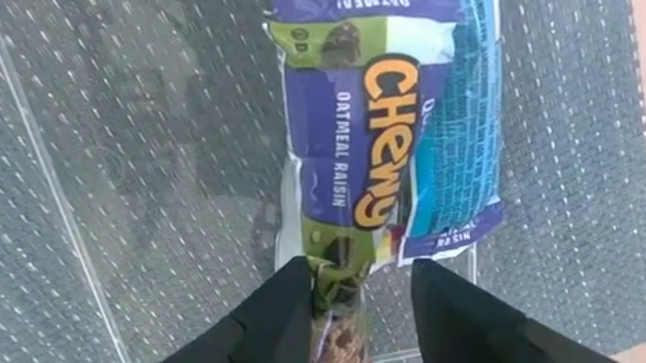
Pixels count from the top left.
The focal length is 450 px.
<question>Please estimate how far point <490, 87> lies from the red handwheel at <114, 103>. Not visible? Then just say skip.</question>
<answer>skip</answer>
